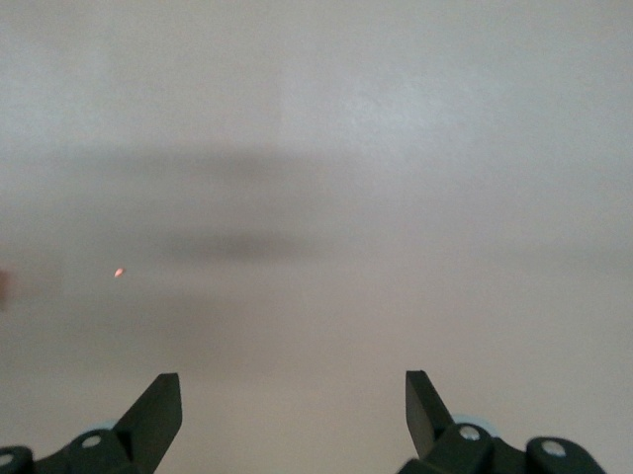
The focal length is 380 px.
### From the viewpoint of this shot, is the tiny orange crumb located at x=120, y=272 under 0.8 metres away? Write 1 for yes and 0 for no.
1

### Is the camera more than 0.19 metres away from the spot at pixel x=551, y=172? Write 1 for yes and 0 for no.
1

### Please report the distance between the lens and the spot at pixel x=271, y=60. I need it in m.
0.424 metres

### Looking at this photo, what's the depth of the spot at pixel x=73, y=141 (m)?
0.451 metres

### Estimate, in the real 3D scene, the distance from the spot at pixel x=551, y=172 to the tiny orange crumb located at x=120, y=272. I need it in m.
0.550 metres

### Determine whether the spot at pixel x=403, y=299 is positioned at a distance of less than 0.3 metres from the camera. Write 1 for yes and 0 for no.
0

